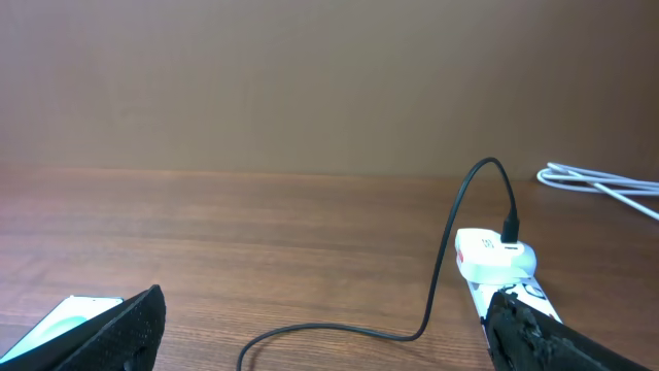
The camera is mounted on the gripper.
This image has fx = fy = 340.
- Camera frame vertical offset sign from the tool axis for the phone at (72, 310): Down
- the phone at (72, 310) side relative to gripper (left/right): Left
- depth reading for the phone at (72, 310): 33.7 centimeters
